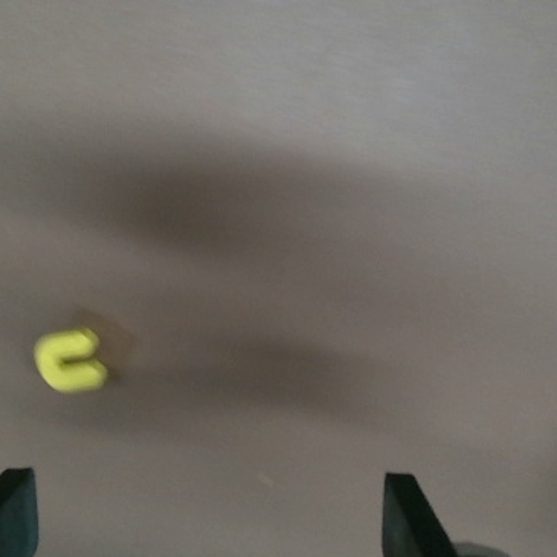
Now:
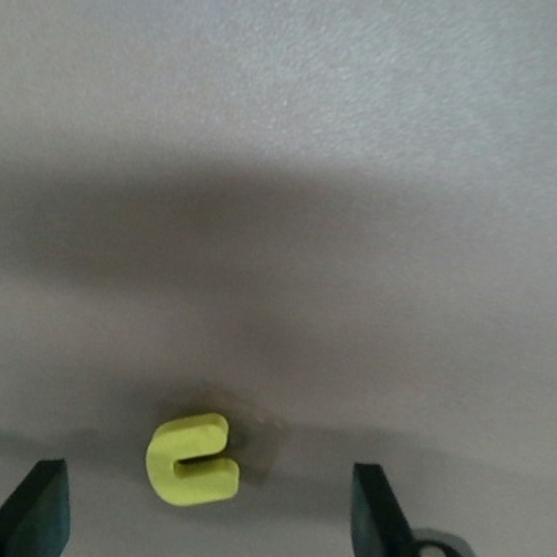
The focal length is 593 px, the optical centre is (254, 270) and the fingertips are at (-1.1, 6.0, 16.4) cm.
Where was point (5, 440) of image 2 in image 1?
out of view
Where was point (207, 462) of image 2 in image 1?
[82, 363]
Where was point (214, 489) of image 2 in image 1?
[86, 382]
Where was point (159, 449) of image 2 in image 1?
[46, 349]
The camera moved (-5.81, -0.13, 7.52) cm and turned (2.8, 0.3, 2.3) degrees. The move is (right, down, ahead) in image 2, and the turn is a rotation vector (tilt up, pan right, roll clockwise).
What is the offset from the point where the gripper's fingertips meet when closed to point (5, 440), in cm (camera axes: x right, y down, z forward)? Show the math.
Match in image 1: out of view, so can't triangulate
Depth: about 17.3 cm
Right of the camera = (x - centre x) * depth / focal length = (5 - 254) * 17.3 / 593 = -7.3 cm
Down from the camera = (y - centre y) * depth / focal length = (440 - 270) * 17.3 / 593 = 5.0 cm
Offset = (right, down, depth) - fingertips = (-7.3, 5.0, 17.3) - (-1.1, 6.0, 16.4) = (-6.2, -1.0, 0.9) cm
Between the fingers? no
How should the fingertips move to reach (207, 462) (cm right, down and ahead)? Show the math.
Match in image 1: (82, 363)
Lens distortion: small
Corrected for the turn = (82, 363) rotated by (-2.8, -0.3, -2.3) degrees = (82, 400)
Shift in x = 82 - 207 = -125 px
Pixels from centre = 82 - 254 = -172 px
Depth = (focal length * move right - pixels from centre * move ahead) / shift = (593 * (-5.81) - (-172) * 7.52) / (-125) = (-3445.33 - (-1293.44)) / (-125) = -2151.89 / (-125) = 17.2 cm
Right of the camera = (x - centre x) * depth / focal length = (207 - 254) * 17.2 / 593 = -1.4 cm
Down from the camera = (y - centre y) * depth / focal length = (462 - 270) * 17.2 / 593 = 5.6 cm
Offset = (right, down, depth) - fingertips = (-1.4, 5.6, 17.2) - (-1.1, 6.0, 16.4) = (-0.3, -0.4, 0.8) cm
Between the fingers? maybe
